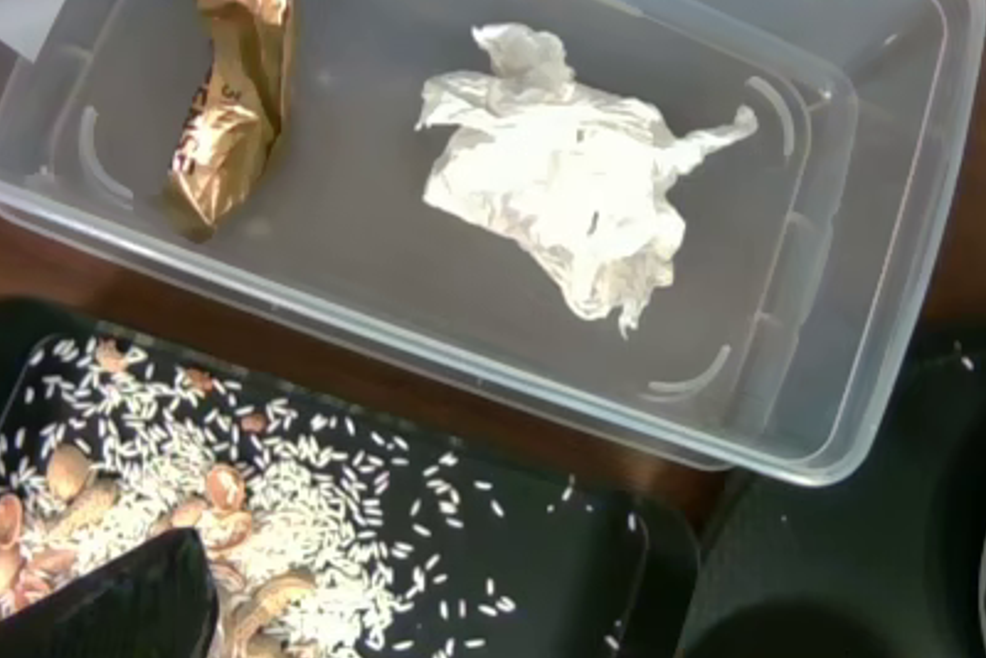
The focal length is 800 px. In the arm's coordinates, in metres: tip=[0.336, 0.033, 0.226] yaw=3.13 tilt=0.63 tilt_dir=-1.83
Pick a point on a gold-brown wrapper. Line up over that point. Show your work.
Gold-brown wrapper: at (230, 136)
Spot straight below the gripper: (504, 452)
Error right in the picture ~ -0.104 m
Error up in the picture ~ 0.115 m
Picture right, in the arm's axes = (cos(yaw), sin(yaw)) = (cos(3.13), sin(3.13)) = (-1.000, 0.012)
Picture up, in the arm's axes = (-sin(yaw), cos(yaw)) = (-0.012, -1.000)
Move = error right * picture right + error up * picture up = -0.104 * (-1.000, 0.012) + 0.115 * (-0.012, -1.000) = (0.103, -0.116) m
New position = tip + move = (0.336, 0.033) + (0.103, -0.116) = (0.439, -0.083) m
Distance to move = sqrt(0.103**2 + (-0.116)**2) = 0.155 m
Lined up before the move (within 0.02 m)? 0.155 >= 0.02, so no
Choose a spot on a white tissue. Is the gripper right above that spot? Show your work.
White tissue: at (565, 158)
Spot straight below the gripper: (504, 452)
Error right in the picture ~ 0.017 m
Error up in the picture ~ 0.109 m
Picture right, in the arm's axes = (cos(yaw), sin(yaw)) = (cos(3.13), sin(3.13)) = (-1.000, 0.012)
Picture up, in the arm's axes = (-sin(yaw), cos(yaw)) = (-0.012, -1.000)
Move = error right * picture right + error up * picture up = 0.017 * (-1.000, 0.012) + 0.109 * (-0.012, -1.000) = (-0.018, -0.109) m
New position = tip + move = (0.336, 0.033) + (-0.018, -0.109) = (0.318, -0.076) m
Distance to move = sqrt((-0.018)**2 + (-0.109)**2) = 0.110 m
Lined up (within 0.02 m)? 0.110 >= 0.02, so no
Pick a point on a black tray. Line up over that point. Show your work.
Black tray: at (834, 617)
Spot straight below the gripper: (504, 452)
Error right in the picture ~ 0.142 m
Error up in the picture ~ -0.070 m
Picture right, in the arm's axes = (cos(yaw), sin(yaw)) = (cos(3.13), sin(3.13)) = (-1.000, 0.012)
Picture up, in the arm's axes = (-sin(yaw), cos(yaw)) = (-0.012, -1.000)
Move = error right * picture right + error up * picture up = 0.142 * (-1.000, 0.012) + (-0.070) * (-0.012, -1.000) = (-0.141, 0.072) m
New position = tip + move = (0.336, 0.033) + (-0.141, 0.072) = (0.195, 0.105) m
Distance to move = sqrt((-0.141)**2 + 0.072**2) = 0.158 m
Lined up before the move (within 0.02 m)? 0.158 >= 0.02, so no
